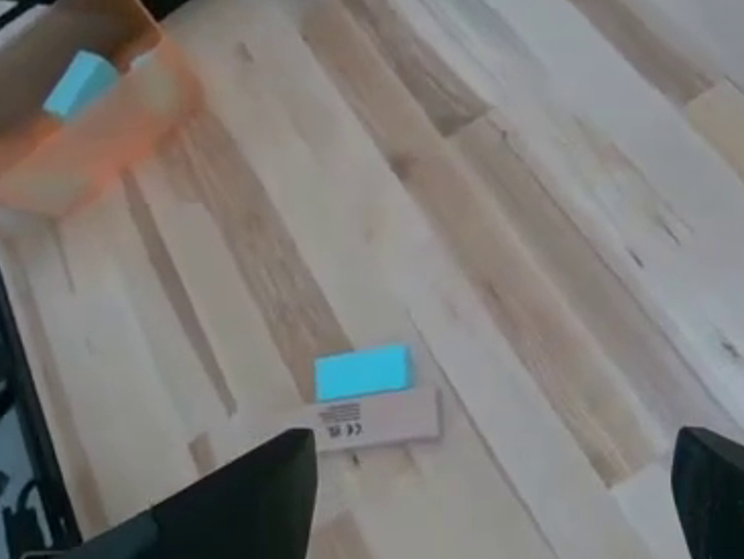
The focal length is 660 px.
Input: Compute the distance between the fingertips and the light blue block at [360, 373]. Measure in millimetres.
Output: about 319 millimeters
